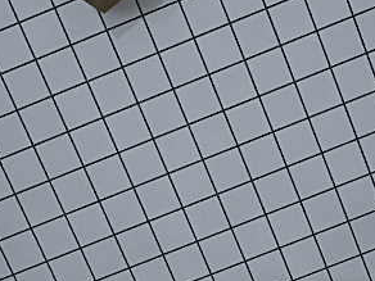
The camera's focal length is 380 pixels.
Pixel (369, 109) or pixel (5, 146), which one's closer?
pixel (369, 109)
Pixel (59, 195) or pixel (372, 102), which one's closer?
pixel (372, 102)
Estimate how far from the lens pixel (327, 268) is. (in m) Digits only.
0.225
